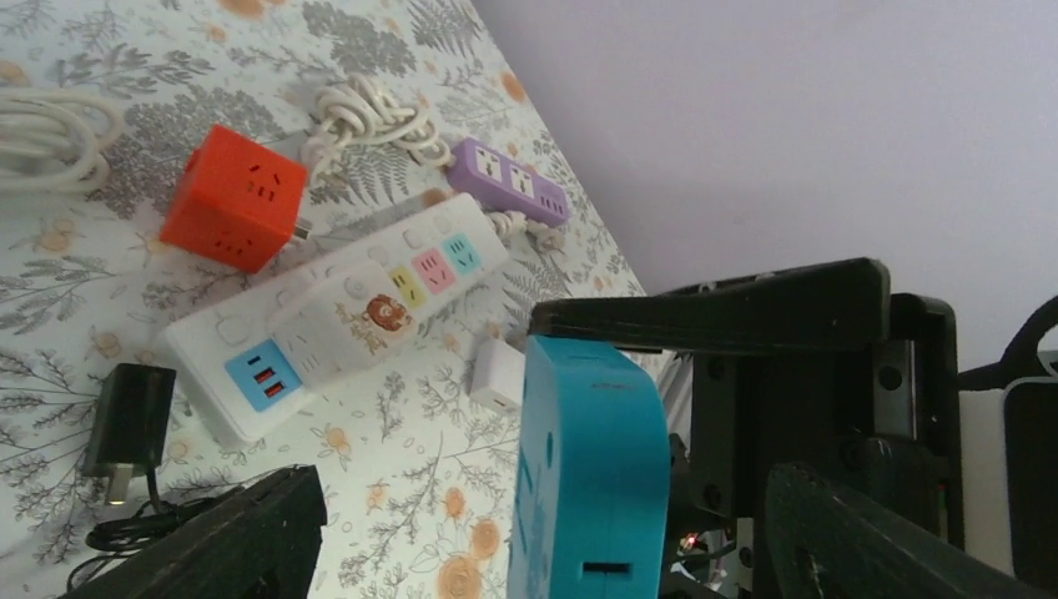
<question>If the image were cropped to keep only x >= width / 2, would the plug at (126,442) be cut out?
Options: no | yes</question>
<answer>yes</answer>
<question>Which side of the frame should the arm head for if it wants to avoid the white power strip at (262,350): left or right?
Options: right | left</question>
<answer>right</answer>
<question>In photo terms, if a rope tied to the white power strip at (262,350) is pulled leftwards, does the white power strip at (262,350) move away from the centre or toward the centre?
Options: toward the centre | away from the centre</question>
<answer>away from the centre</answer>
